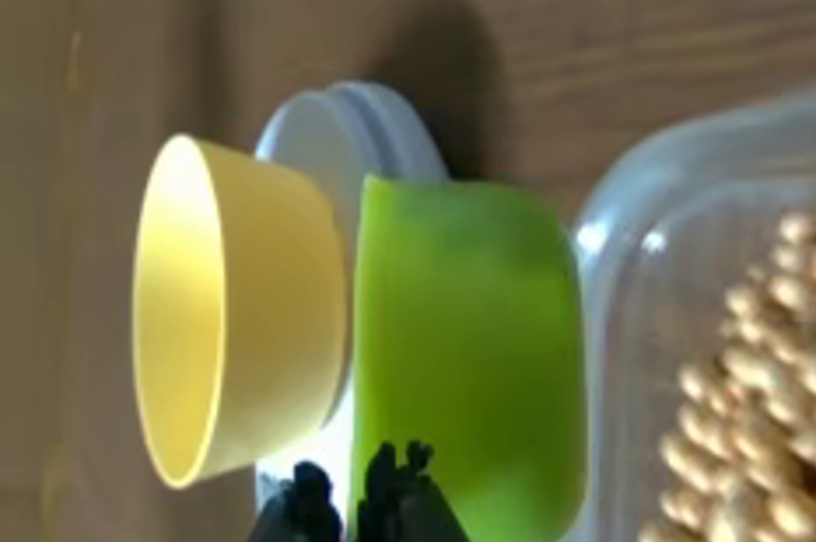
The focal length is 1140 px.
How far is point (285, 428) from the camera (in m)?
0.364
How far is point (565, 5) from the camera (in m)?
0.328
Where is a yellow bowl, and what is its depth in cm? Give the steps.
Pixel: (243, 277)
Endpoints: (239, 155), (239, 466)
Size in pixels = 466 − 155 = 311 px
Actual size ≈ 9.9 cm
Distance = focal length × actual size ÷ size in pixels = 1140 × 9.9 ÷ 311 = 36.3 cm
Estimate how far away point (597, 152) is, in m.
0.309
